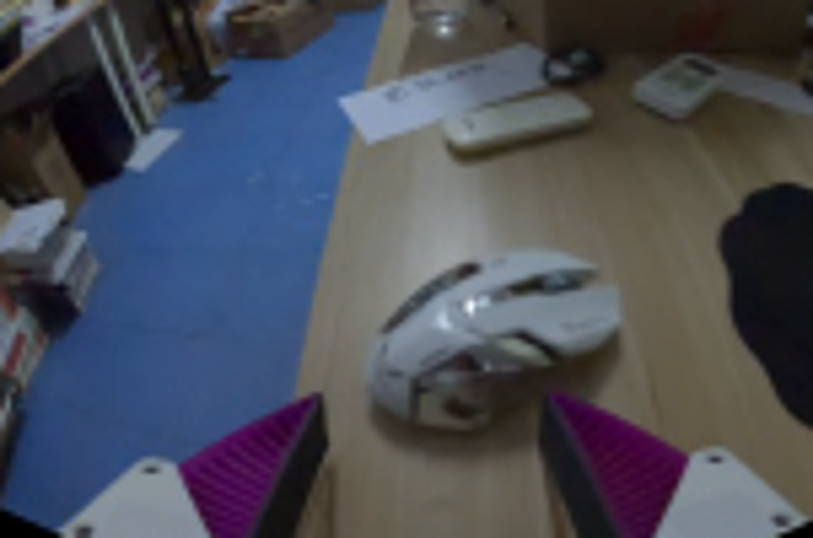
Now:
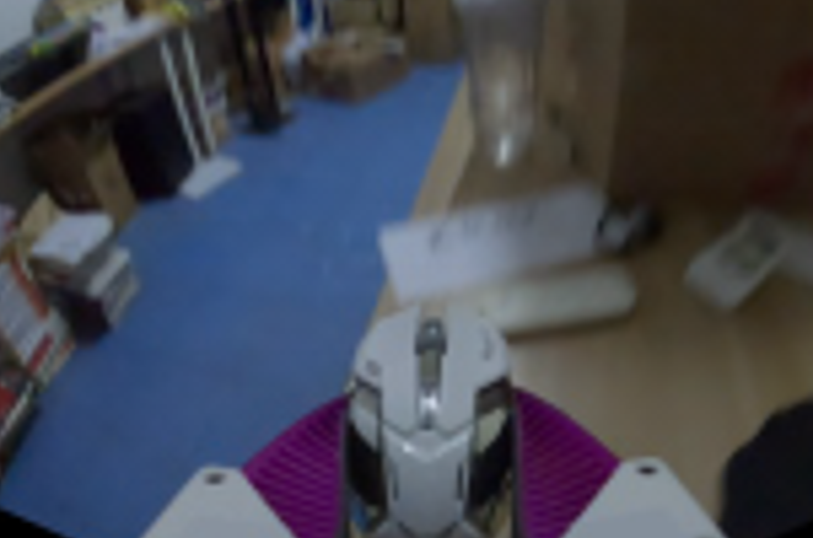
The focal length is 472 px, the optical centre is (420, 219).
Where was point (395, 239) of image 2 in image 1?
[354, 100]
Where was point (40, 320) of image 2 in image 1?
[10, 319]
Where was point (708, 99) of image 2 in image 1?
out of view
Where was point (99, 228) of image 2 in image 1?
[54, 212]
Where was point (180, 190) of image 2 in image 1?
[125, 168]
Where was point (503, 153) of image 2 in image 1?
[443, 27]
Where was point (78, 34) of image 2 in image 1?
[9, 30]
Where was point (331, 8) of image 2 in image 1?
out of view
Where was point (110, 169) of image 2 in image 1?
[55, 158]
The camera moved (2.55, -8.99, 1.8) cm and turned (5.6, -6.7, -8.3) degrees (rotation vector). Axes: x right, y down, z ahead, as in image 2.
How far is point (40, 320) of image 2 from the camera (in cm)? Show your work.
Match in image 1: (10, 319)
Lens distortion: too large to triangulate
Depth by eye ≈ 110.5 cm
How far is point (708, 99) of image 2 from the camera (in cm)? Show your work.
Match in image 1: out of view, so can't triangulate
Depth by eye ≈ 34.9 cm
